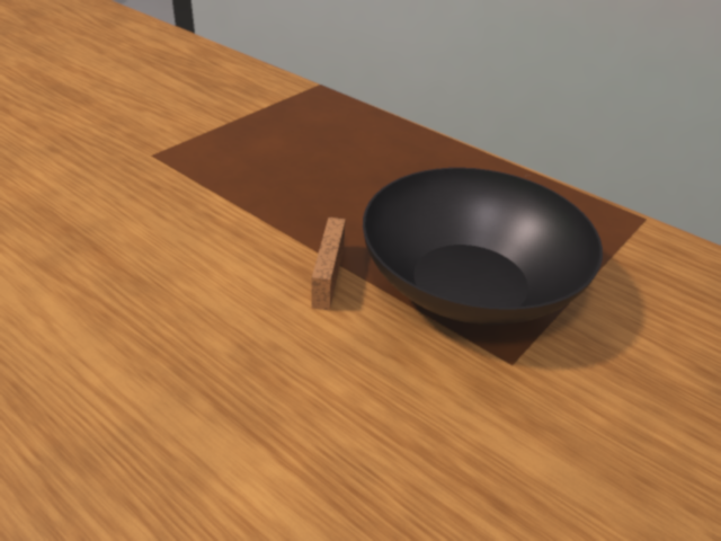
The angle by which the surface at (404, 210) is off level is 50 deg.
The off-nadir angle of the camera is 51 deg.
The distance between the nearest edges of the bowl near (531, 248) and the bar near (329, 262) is 2.0cm.
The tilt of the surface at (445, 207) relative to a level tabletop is 46 deg.
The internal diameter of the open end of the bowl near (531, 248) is 14.2cm.
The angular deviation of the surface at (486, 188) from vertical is 29 deg.
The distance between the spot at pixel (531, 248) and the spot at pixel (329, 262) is 13.9cm.
